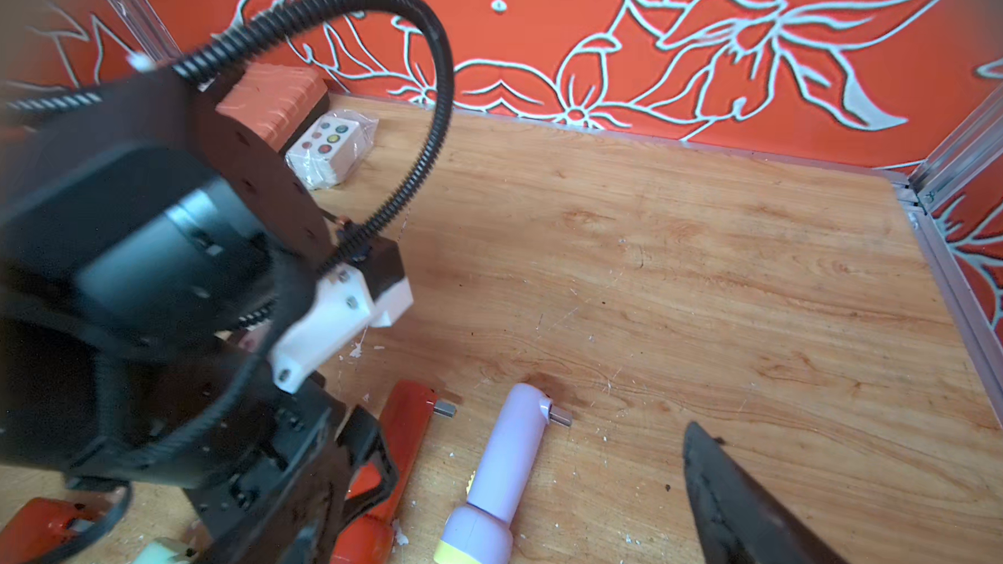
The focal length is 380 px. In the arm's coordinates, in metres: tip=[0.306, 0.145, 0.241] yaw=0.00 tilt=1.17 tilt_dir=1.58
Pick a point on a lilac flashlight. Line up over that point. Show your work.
Lilac flashlight: at (474, 547)
Where the gripper would land: (523, 541)
Gap right in the picture ≈ -0.030 m
Gap up in the picture ≈ -0.006 m
Picture right, in the arm's axes = (cos(yaw), sin(yaw)) = (cos(0.00), sin(0.00)) = (1.000, 0.000)
Picture up, in the arm's axes = (-sin(yaw), cos(yaw)) = (0.000, 1.000)
Move = gap right × picture right + gap up × picture up = -0.030 × (1.000, 0.000) + (-0.006) × (0.000, 1.000) = (-0.030, -0.006) m
Goal = tip + move = (0.306, 0.145) + (-0.030, -0.006) = (0.276, 0.139) m
Length of the move = √((-0.030)² + (-0.006)²) = 0.031 m
Lined up before moving (within 0.02 m)? 0.031 ≥ 0.02, so no
